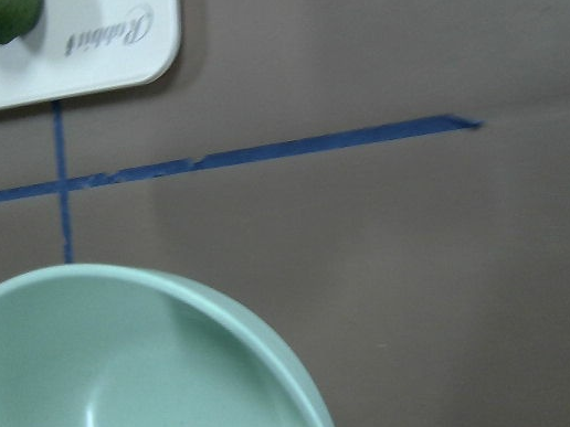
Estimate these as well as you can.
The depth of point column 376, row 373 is 31 cm.
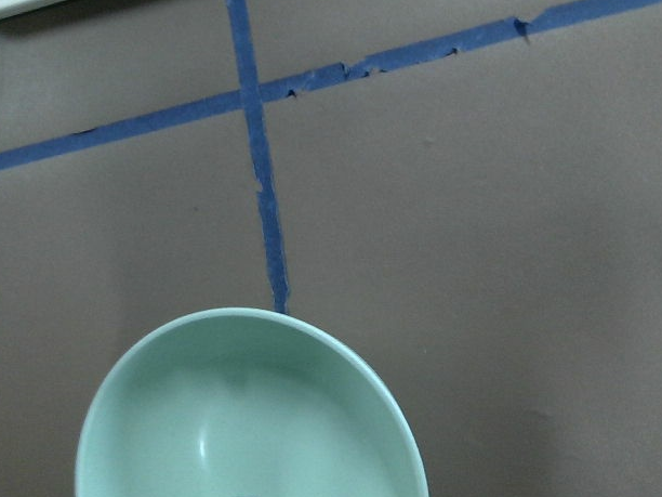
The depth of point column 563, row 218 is 21 cm.
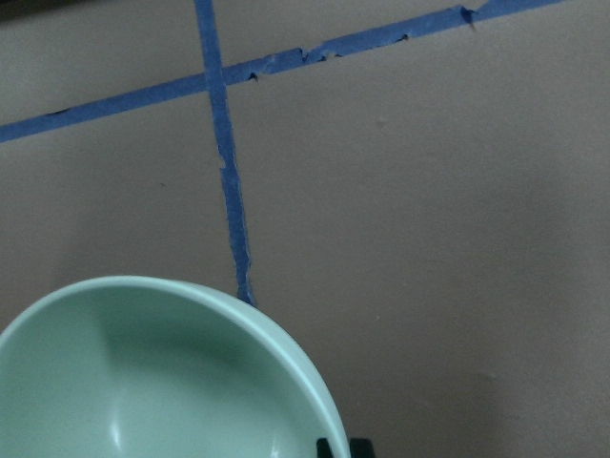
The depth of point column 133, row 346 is 19 cm.
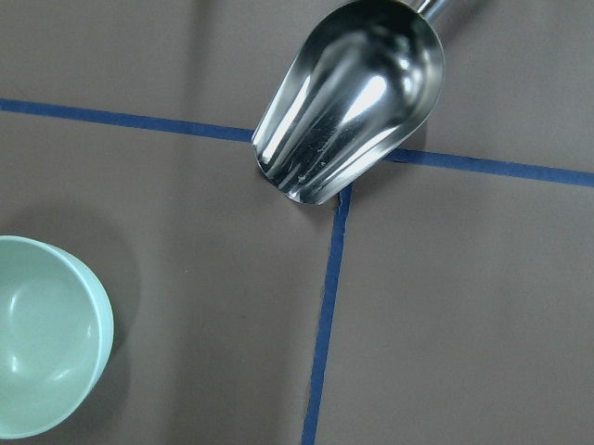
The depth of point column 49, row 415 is 29 cm.
